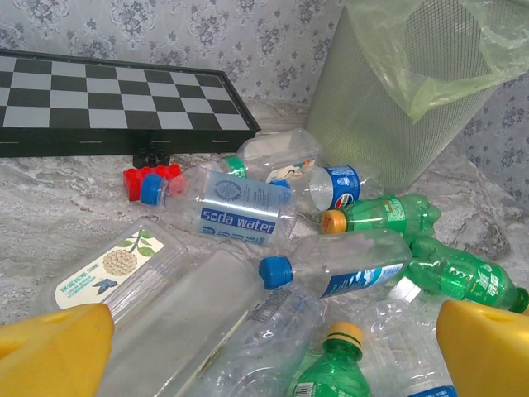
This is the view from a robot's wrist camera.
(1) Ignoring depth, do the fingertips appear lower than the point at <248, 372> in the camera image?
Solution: No
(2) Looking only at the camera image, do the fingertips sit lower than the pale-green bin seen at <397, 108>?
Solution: Yes
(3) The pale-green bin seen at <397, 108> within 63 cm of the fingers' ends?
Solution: Yes
